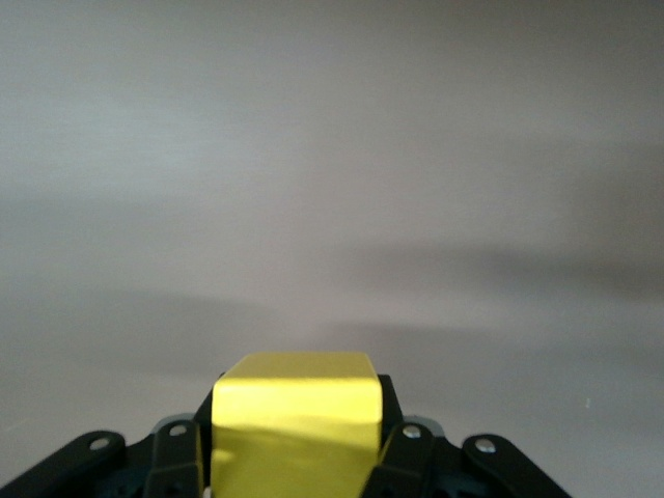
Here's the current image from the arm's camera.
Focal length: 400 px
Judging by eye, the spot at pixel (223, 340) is 27.6 cm from the camera.
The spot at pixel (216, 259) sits 26.9 cm from the camera.
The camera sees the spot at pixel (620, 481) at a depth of 28.5 cm.
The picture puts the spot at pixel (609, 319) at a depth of 27.1 cm.
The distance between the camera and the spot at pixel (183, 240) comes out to 26.8 cm.
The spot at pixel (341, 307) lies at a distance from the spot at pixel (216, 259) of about 9.0 cm.
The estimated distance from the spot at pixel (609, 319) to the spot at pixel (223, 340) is 26.4 cm.
